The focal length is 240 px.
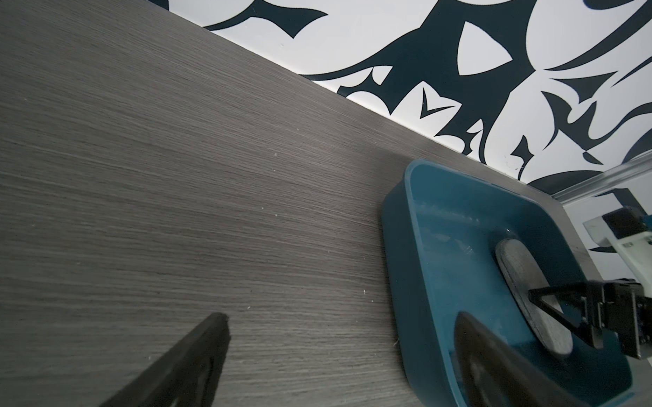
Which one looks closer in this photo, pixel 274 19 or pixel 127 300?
pixel 127 300

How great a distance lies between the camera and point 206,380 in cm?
8.9

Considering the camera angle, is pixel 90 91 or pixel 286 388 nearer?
pixel 286 388

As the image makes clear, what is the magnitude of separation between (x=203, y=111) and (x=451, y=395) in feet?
1.10

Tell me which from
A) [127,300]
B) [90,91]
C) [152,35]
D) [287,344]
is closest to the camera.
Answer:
[127,300]

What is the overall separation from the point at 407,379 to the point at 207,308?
19.8cm

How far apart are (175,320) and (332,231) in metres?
0.16

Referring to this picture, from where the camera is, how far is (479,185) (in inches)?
12.88

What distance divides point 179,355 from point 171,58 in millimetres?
323

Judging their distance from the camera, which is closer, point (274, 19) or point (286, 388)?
point (286, 388)

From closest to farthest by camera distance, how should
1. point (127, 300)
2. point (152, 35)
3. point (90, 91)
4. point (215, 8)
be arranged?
1. point (127, 300)
2. point (90, 91)
3. point (152, 35)
4. point (215, 8)

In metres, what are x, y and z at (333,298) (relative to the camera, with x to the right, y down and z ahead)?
(0.008, 0.088, 0.237)

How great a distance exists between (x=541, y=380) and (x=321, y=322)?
0.594 feet

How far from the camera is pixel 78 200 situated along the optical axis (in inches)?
7.13

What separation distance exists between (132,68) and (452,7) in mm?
418

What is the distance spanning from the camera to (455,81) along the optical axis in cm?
41.6

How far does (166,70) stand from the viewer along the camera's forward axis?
271 millimetres

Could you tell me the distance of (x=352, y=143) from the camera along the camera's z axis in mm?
362

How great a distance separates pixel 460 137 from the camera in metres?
0.52

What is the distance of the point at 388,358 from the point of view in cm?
23.5

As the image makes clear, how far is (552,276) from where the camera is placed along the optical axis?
367 millimetres

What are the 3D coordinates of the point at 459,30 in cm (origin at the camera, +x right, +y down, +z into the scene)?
(20.7, -25.2, 35.0)

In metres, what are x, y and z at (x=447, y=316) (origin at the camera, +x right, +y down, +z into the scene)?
(0.148, 0.129, 0.285)
